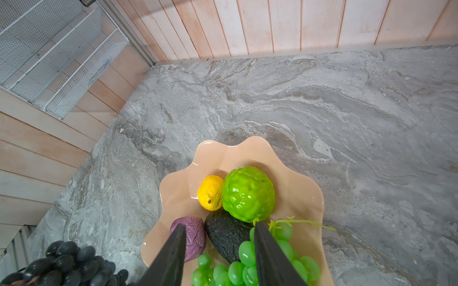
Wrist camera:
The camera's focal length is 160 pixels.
The fruit bowl at (299, 201) is placed, relative to the small yellow fruit at (209, 193), to the right in this shot.
The side of the image the dark avocado at (228, 231) must move toward to reach the fruit bowl at (299, 201) is the right.
